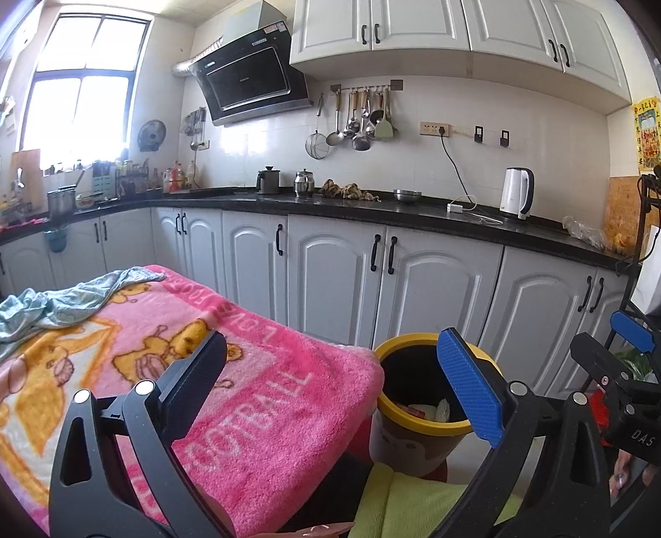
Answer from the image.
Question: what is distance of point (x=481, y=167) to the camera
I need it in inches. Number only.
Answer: 42.1

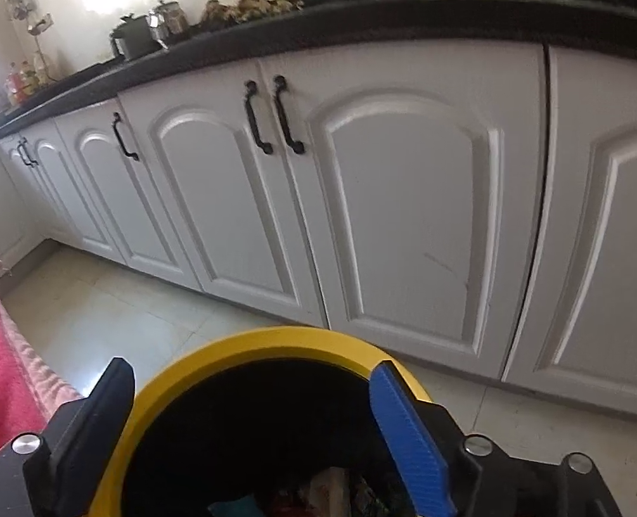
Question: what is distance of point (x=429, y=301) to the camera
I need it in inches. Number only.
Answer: 25.9

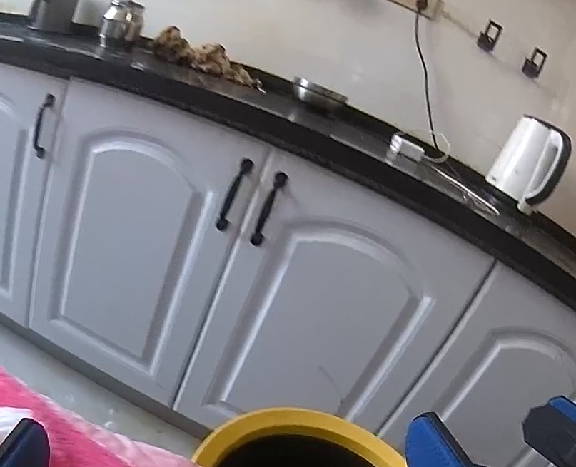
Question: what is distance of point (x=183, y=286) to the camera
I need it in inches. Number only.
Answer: 30.4

